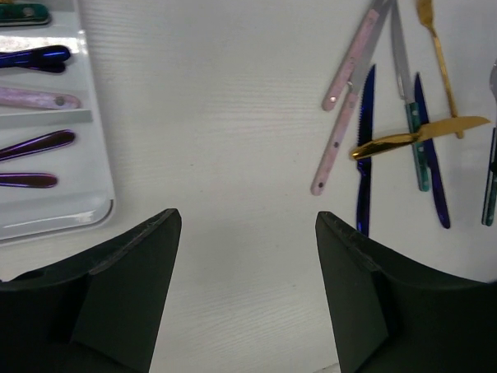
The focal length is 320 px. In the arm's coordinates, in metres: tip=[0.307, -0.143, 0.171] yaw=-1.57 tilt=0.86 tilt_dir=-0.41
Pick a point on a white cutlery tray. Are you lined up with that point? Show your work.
White cutlery tray: pixel (81, 202)
Where the gripper would land if it went straight down: (183, 181)
Error right in the picture ≈ -0.082 m
Error up in the picture ≈ -0.013 m
Picture right, in the arm's axes = (cos(yaw), sin(yaw)) = (cos(-1.57), sin(-1.57)) = (0.001, -1.000)
Picture up, in the arm's axes = (-sin(yaw), cos(yaw)) = (1.000, 0.001)
Move = error right × picture right + error up × picture up = -0.082 × (0.001, -1.000) + (-0.013) × (1.000, 0.001) = (-0.013, 0.082) m
New position = tip + move = (0.307, -0.143) + (-0.013, 0.082) = (0.294, -0.061) m
Length of the move = √((-0.013)² + 0.082²) = 0.083 m
Lined up (within 0.02 m)? 0.083 ≥ 0.02, so no
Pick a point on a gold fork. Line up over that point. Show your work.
Gold fork: pixel (425, 0)
Where the gripper would land if it went straight down: (183, 181)
Error right in the picture ≈ 0.275 m
Error up in the picture ≈ 0.196 m
Picture right, in the arm's axes = (cos(yaw), sin(yaw)) = (cos(-1.57), sin(-1.57)) = (0.001, -1.000)
Picture up, in the arm's axes = (-sin(yaw), cos(yaw)) = (1.000, 0.001)
Move = error right × picture right + error up × picture up = 0.275 × (0.001, -1.000) + 0.196 × (1.000, 0.001) = (0.196, -0.275) m
New position = tip + move = (0.307, -0.143) + (0.196, -0.275) = (0.503, -0.418) m
Length of the move = √(0.196² + (-0.275)²) = 0.338 m
Lined up before moving (within 0.02 m)? 0.338 ≥ 0.02, so no
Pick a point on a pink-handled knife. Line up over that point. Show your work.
Pink-handled knife: pixel (363, 37)
Where the gripper would land if it went straight down: (183, 181)
Error right in the picture ≈ 0.186 m
Error up in the picture ≈ 0.143 m
Picture right, in the arm's axes = (cos(yaw), sin(yaw)) = (cos(-1.57), sin(-1.57)) = (0.001, -1.000)
Picture up, in the arm's axes = (-sin(yaw), cos(yaw)) = (1.000, 0.001)
Move = error right × picture right + error up × picture up = 0.186 × (0.001, -1.000) + 0.143 × (1.000, 0.001) = (0.143, -0.186) m
New position = tip + move = (0.307, -0.143) + (0.143, -0.186) = (0.450, -0.329) m
Length of the move = √(0.143² + (-0.186)²) = 0.235 m
Lined up before moving (within 0.02 m)? 0.235 ≥ 0.02, so no
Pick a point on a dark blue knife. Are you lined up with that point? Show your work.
Dark blue knife: pixel (439, 198)
Where the gripper would land if it went straight down: (183, 181)
Error right in the picture ≈ 0.331 m
Error up in the picture ≈ -0.037 m
Picture right, in the arm's axes = (cos(yaw), sin(yaw)) = (cos(-1.57), sin(-1.57)) = (0.001, -1.000)
Picture up, in the arm's axes = (-sin(yaw), cos(yaw)) = (1.000, 0.001)
Move = error right × picture right + error up × picture up = 0.331 × (0.001, -1.000) + (-0.037) × (1.000, 0.001) = (-0.037, -0.331) m
New position = tip + move = (0.307, -0.143) + (-0.037, -0.331) = (0.270, -0.474) m
Length of the move = √((-0.037)² + (-0.331)²) = 0.333 m
Lined up (within 0.02 m)? 0.333 ≥ 0.02, so no
